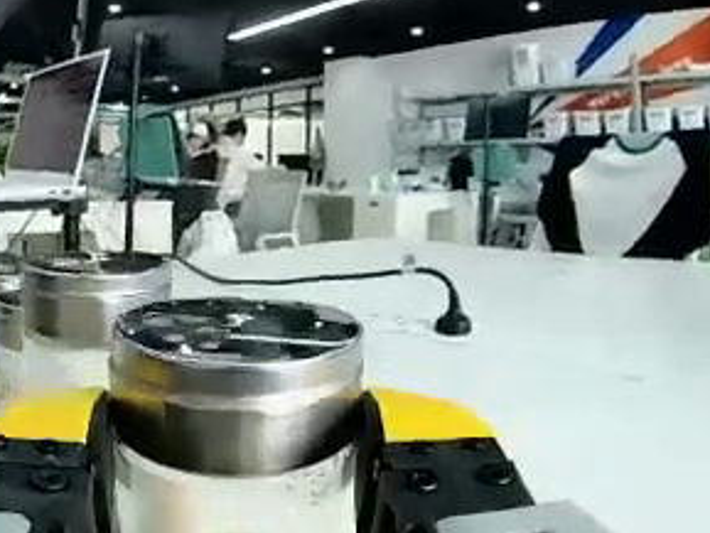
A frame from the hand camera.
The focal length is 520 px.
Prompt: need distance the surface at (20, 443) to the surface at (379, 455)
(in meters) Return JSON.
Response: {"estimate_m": 0.064}

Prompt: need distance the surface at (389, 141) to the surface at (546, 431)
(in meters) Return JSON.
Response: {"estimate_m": 5.610}

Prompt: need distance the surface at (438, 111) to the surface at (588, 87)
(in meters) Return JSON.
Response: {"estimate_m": 1.726}

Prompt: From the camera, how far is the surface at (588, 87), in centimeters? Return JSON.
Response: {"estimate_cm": 456.5}

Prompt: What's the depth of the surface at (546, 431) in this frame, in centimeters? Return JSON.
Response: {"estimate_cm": 29.8}

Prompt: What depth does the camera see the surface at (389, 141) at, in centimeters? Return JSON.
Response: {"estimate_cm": 570.1}

